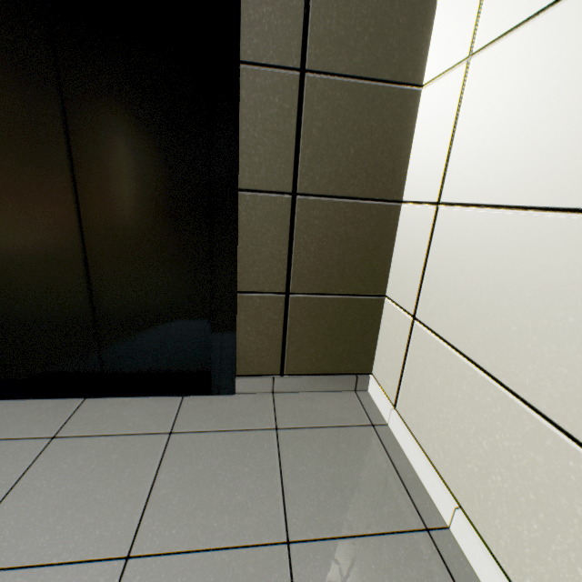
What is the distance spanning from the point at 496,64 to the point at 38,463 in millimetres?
2202

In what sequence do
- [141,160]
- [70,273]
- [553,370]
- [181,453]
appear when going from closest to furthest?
[553,370], [181,453], [141,160], [70,273]

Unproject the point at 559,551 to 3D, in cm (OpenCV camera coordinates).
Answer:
(64, 62, 69)

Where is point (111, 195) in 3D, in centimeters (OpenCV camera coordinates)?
(-86, -46, 140)

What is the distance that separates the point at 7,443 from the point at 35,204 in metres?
1.07

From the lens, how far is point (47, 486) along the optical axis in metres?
1.09

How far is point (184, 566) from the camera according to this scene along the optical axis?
2.91 ft

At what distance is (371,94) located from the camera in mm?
1301

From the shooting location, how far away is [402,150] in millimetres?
1392

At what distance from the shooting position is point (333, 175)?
1.39 m

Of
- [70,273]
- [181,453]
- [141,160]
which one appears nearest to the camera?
[181,453]

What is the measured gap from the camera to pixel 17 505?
40.3 inches

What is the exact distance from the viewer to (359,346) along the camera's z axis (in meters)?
1.70

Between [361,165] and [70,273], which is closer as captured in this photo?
[361,165]

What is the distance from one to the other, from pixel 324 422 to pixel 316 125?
4.72 feet

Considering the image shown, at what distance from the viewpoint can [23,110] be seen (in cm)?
126

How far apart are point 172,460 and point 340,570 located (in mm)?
750

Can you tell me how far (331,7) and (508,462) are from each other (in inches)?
68.7

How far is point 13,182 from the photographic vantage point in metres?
1.33

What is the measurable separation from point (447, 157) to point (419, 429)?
1.13 meters

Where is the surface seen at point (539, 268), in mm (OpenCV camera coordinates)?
(650, -58, 761)

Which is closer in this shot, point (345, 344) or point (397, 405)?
point (397, 405)

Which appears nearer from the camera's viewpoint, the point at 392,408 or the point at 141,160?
the point at 141,160
